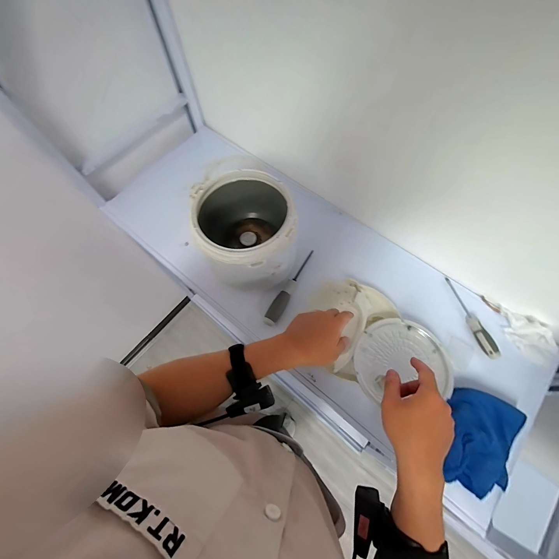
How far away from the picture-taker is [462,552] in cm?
123.2

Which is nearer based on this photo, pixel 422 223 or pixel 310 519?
pixel 310 519

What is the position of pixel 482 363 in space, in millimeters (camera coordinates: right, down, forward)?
(444, 184, 604)

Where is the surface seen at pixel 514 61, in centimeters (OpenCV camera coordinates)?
(51.3, -47.6, 60.2)

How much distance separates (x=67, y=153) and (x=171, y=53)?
0.35m

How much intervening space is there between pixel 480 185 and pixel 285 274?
1.774ft

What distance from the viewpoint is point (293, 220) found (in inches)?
19.51

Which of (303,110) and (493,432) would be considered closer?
(493,432)

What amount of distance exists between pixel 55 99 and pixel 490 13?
93.0cm

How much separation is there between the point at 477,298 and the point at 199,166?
0.84 meters

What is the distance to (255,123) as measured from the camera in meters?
0.86

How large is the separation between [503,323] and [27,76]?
3.517 ft

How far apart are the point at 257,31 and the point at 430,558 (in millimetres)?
1054

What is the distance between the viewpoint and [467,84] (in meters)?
0.65

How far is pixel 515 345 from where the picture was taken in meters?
0.58

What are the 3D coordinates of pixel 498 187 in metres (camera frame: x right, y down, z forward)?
(0.530, -0.224, 0.668)

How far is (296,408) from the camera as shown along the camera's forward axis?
1.41m

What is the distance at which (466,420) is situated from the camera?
0.49 metres

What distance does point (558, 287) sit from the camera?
23.08 inches

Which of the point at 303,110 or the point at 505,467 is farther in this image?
the point at 303,110

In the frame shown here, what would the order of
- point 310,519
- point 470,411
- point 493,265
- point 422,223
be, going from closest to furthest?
1. point 310,519
2. point 470,411
3. point 493,265
4. point 422,223

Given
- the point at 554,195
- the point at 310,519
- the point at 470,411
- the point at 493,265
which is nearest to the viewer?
the point at 310,519

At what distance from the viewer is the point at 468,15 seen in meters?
0.59
